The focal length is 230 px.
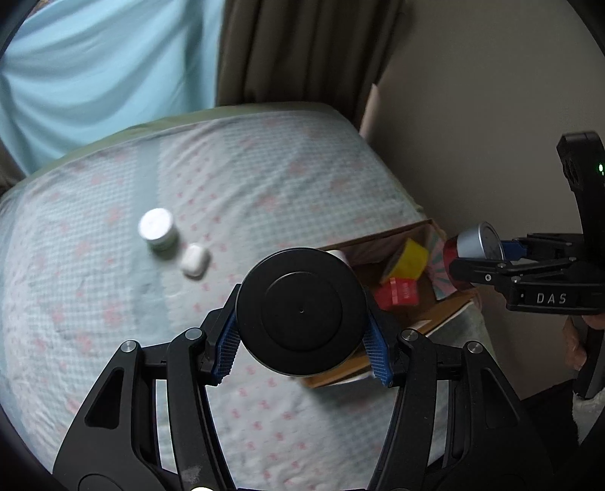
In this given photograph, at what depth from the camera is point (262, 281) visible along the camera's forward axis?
8.3 centimetres

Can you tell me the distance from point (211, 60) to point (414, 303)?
0.94 meters

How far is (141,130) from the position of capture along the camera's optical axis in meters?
0.53

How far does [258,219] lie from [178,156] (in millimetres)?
279

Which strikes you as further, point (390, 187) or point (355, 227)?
point (390, 187)

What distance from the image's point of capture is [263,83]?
656 mm

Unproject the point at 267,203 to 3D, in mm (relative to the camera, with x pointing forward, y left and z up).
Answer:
(463, 71, 56)

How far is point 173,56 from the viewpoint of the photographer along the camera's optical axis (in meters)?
0.57

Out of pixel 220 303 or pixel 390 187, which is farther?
pixel 390 187

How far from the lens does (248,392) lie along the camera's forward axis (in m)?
0.28

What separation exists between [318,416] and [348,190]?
0.46 m

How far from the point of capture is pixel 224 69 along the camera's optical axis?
22.48 inches

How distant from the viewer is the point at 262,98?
71.0 cm

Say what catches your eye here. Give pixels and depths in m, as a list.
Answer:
- black-lidded jar (301, 312): 0.080 m

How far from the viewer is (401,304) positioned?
0.29m

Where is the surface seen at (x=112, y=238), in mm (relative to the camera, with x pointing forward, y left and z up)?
(357, 390, -14)

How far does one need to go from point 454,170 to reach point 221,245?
2.137 ft

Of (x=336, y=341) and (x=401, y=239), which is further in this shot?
(x=401, y=239)
